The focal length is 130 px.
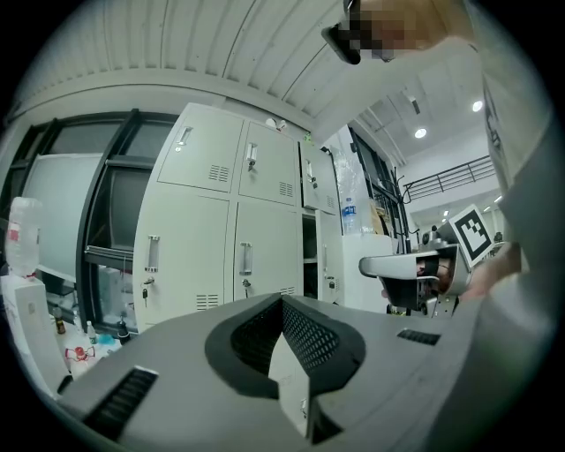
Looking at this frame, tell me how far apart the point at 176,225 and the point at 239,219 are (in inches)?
8.13

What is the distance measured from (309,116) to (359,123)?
305.7cm

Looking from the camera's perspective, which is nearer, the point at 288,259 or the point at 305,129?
the point at 288,259

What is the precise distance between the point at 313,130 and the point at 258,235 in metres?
1.649

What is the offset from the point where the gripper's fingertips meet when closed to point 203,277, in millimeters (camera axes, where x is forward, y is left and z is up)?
(247, 249, -103)

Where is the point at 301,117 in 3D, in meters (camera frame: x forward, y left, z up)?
(1.343, -0.230, 1.319)

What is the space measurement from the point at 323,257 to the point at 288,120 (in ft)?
5.309

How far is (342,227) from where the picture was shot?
0.737 m

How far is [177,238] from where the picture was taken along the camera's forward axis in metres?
0.338

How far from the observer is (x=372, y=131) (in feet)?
11.192

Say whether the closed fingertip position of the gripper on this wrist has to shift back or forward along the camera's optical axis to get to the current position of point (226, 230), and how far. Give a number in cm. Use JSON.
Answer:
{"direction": "forward", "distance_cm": 31.2}

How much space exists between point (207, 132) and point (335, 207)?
2.398ft

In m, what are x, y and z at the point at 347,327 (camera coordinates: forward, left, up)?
(0.052, -0.032, -0.049)

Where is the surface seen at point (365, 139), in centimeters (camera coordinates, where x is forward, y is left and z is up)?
(354.2, -277.8, 292.0)

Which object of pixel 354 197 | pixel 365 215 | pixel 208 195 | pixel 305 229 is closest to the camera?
pixel 208 195

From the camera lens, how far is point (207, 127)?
1.443 ft

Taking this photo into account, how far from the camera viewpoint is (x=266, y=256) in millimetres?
474

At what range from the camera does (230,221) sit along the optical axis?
0.435 meters

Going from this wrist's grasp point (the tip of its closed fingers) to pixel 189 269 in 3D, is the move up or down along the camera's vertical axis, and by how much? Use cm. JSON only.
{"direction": "down", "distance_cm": 7.6}

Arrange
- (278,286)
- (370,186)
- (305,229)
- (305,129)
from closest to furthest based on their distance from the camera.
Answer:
1. (278,286)
2. (305,229)
3. (305,129)
4. (370,186)

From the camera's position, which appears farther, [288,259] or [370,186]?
[370,186]

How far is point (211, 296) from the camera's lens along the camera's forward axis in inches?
14.04

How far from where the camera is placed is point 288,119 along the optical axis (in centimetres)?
131.3

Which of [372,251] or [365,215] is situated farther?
[365,215]

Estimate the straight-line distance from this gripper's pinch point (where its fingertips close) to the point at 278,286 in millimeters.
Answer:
405

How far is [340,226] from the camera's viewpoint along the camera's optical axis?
2.362ft

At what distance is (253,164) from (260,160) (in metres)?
0.067
